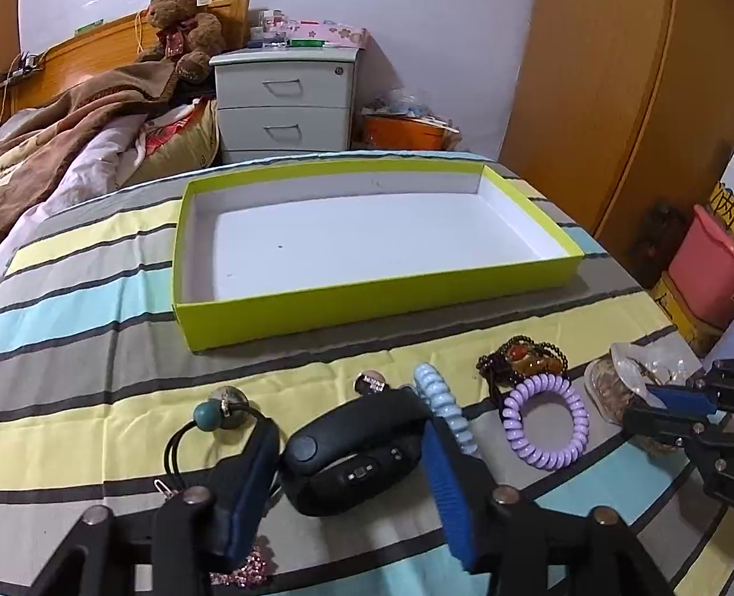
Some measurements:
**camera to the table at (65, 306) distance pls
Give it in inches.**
around 7.2 inches

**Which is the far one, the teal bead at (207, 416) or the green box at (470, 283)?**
the green box

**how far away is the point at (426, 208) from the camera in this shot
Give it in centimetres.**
around 31.0 centimetres

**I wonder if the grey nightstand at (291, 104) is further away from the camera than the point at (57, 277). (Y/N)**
Y

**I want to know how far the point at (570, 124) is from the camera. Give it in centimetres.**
around 78.0 centimetres

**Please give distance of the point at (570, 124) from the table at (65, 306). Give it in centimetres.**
around 109.1 centimetres

